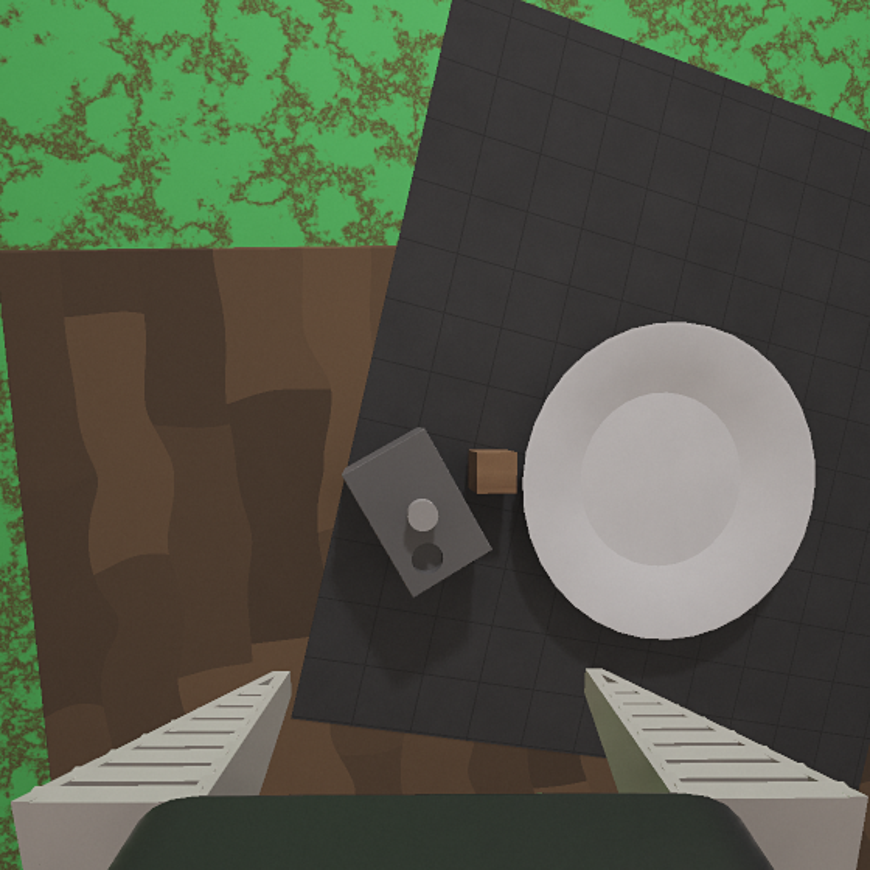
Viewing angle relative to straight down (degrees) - 8°
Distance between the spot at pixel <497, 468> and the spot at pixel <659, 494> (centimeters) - 13 centimeters
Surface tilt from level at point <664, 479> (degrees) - 0°
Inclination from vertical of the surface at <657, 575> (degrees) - 69°
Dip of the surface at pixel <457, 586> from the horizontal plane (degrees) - 0°
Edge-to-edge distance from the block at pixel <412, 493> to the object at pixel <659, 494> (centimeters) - 3 centimeters
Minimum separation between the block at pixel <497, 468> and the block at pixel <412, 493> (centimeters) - 1 centimeter
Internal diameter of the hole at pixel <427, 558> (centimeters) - 2 centimeters
